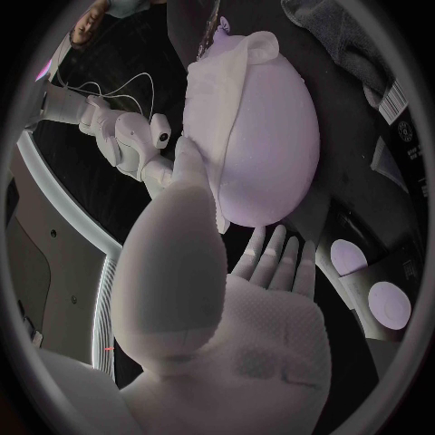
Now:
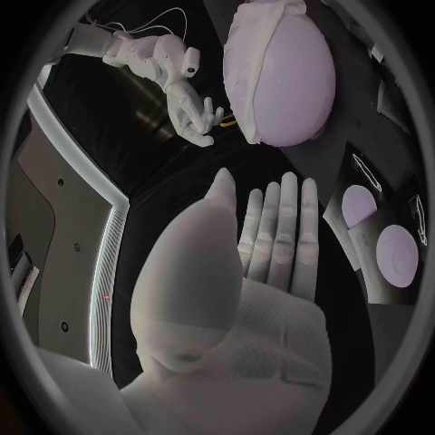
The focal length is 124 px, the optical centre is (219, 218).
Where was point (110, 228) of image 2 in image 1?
[105, 278]
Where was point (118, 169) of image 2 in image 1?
[109, 218]
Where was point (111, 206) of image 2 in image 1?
[104, 255]
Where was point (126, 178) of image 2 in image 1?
[118, 225]
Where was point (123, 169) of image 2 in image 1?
[114, 217]
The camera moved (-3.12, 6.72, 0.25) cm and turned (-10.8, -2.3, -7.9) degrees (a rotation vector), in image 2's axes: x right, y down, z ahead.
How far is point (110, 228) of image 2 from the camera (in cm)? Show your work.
Match in image 1: (105, 278)
Lens distortion: too large to triangulate
Depth ≈ 109.7 cm
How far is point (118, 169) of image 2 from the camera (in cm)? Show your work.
Match in image 1: (109, 218)
Lens distortion: too large to triangulate
Depth ≈ 105.2 cm
